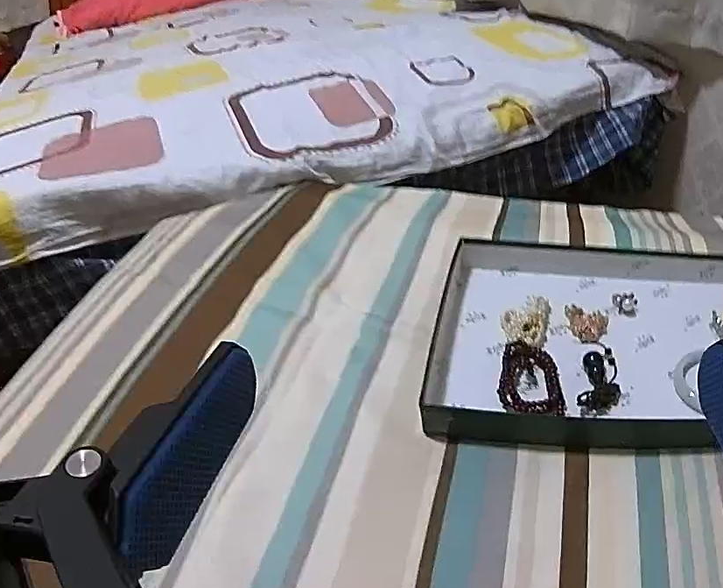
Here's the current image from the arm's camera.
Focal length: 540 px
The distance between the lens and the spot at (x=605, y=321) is 0.438 meters.
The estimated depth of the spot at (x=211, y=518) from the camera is 0.329 meters.
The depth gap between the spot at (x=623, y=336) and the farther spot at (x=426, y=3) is 1.065 meters.
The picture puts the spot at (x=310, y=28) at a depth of 1.275 meters.
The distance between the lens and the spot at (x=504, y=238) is 0.544 meters.
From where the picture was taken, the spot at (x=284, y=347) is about 0.454 meters away.
